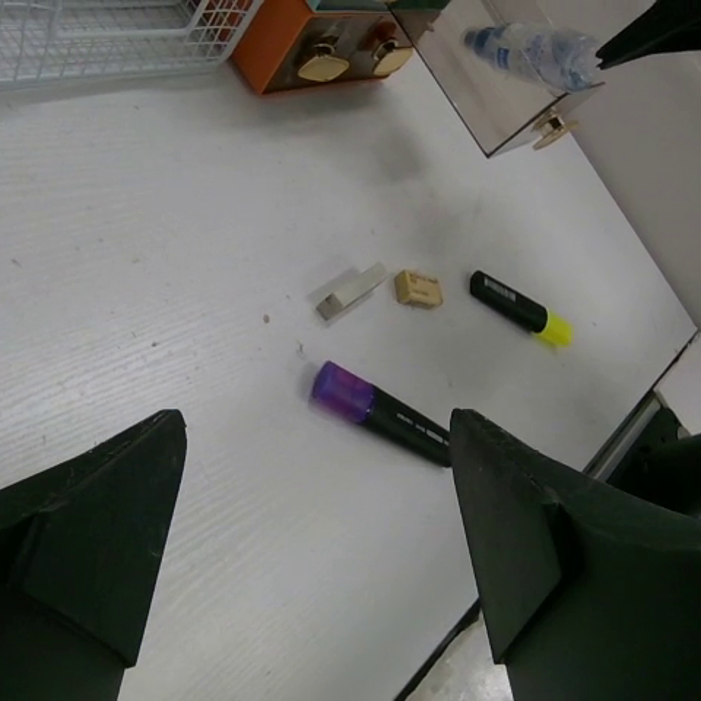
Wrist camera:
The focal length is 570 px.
Q1. I need the approach-axis distance from the fingertips to the brass knob at 323,66. [inches] Number only.
A1. 13.0

